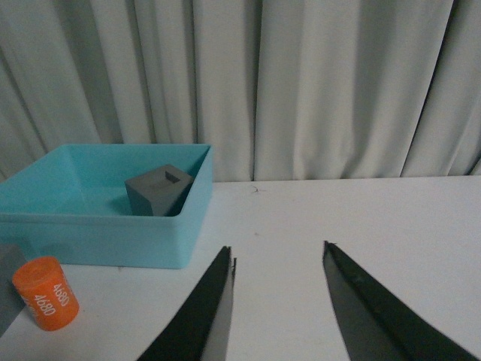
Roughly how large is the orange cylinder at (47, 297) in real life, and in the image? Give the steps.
True size ≈ 9.1 cm
Endpoints: (30, 261), (62, 326)
Apparent size = √((62 − 30)² + (326 − 261)²) = 72 px
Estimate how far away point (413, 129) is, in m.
0.583
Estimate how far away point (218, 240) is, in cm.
50.1
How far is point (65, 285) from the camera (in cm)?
35.9
